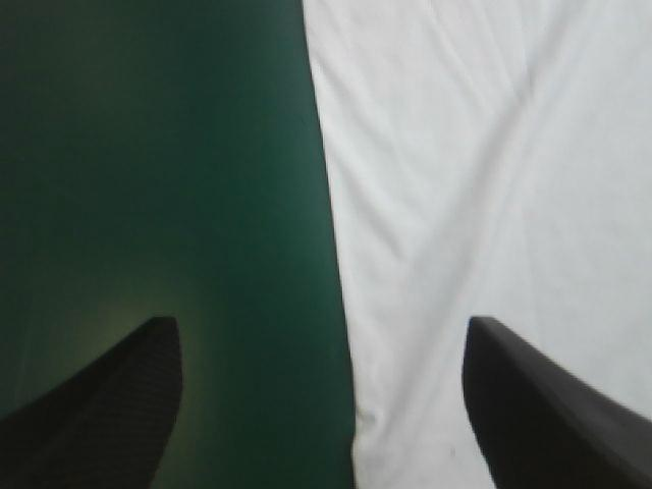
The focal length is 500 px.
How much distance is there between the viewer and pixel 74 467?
2.83 inches

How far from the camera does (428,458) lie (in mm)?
283

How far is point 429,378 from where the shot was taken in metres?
0.29

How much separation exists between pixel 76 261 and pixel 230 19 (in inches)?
7.08

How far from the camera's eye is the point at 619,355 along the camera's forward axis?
287 millimetres

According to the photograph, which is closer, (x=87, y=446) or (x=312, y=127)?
(x=87, y=446)

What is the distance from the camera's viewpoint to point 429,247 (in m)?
0.30

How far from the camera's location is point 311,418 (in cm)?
29.1

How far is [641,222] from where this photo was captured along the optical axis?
0.976ft

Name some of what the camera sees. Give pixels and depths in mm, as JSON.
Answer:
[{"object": "bare teal-green desk cover", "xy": [154, 153], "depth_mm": 317}, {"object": "white T-shirt", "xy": [479, 153], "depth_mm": 308}]

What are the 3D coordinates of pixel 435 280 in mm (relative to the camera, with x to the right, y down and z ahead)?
(67, 36, 298)

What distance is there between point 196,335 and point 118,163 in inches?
4.65

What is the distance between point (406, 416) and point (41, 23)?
33.6 cm

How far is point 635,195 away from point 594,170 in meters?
0.03

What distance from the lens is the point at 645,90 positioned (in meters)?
0.31

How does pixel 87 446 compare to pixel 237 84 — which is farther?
pixel 237 84

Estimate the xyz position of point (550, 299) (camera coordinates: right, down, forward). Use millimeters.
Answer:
(132, 46, 294)
